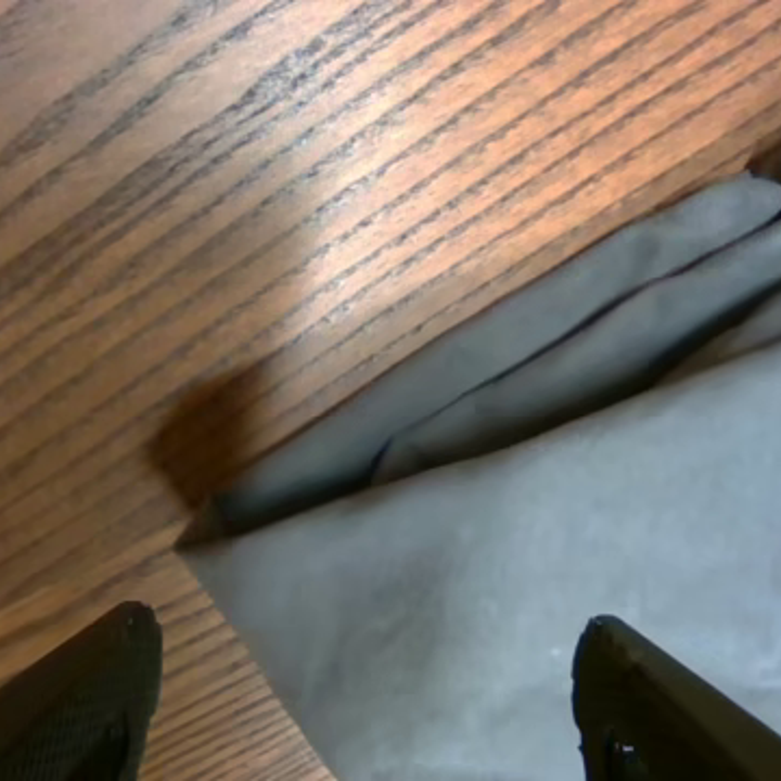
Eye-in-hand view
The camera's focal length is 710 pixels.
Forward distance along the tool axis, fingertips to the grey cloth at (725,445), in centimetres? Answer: 9.8 centimetres.
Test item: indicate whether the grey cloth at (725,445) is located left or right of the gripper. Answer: Right.
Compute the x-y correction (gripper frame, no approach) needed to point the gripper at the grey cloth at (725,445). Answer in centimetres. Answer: 9.8 centimetres right / 2.7 centimetres down.
